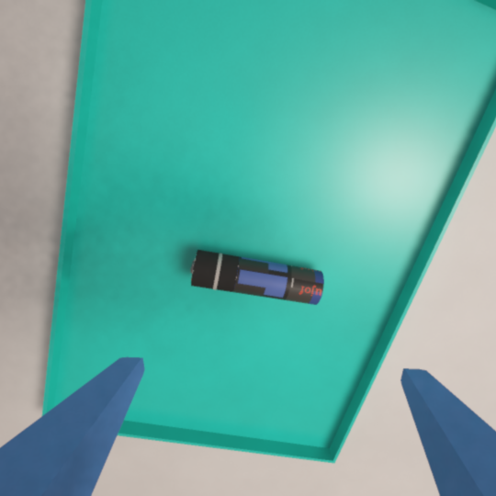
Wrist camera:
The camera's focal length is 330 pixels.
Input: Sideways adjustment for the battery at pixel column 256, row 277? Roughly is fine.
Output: 9 millimeters left
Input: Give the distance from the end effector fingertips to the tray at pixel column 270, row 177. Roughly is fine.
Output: about 92 millimeters
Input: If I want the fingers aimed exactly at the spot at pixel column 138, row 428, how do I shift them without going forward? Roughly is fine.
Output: 83 millimeters left, 102 millimeters down
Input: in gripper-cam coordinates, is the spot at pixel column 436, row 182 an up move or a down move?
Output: up
